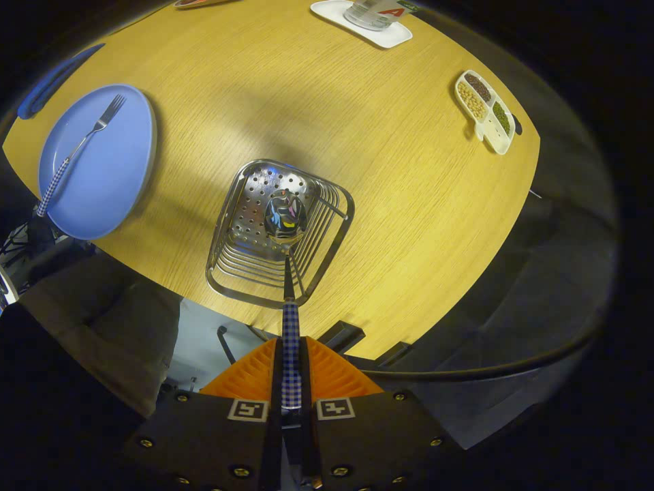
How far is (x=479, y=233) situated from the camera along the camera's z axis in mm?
325

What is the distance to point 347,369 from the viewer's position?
3.84 inches

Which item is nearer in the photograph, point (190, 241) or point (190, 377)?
point (190, 241)

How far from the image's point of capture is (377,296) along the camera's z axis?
0.320 m

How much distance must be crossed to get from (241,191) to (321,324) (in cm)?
24.1

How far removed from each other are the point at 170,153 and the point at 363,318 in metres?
0.366

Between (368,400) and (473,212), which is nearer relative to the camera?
(368,400)

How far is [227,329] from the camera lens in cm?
110.3

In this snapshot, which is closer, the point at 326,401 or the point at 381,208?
the point at 326,401

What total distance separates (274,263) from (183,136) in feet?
0.639

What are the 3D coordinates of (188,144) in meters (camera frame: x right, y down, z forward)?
(-0.134, -0.121, 0.172)

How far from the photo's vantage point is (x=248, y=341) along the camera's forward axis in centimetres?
116.0

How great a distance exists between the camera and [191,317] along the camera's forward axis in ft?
3.420

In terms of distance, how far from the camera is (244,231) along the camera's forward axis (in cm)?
22.8

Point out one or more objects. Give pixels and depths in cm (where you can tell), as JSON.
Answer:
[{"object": "fork", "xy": [101, 124]}, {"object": "spoon", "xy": [286, 215]}, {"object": "clear container", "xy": [362, 20]}, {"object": "blue plate", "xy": [114, 177], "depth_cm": 15.1}, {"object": "wire cutlery holder", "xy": [328, 245]}, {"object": "table", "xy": [396, 204], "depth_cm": 26.1}]

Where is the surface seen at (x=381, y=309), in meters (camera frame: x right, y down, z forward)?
(0.089, 0.114, 0.335)

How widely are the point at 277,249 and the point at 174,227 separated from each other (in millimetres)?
124

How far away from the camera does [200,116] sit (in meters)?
0.162
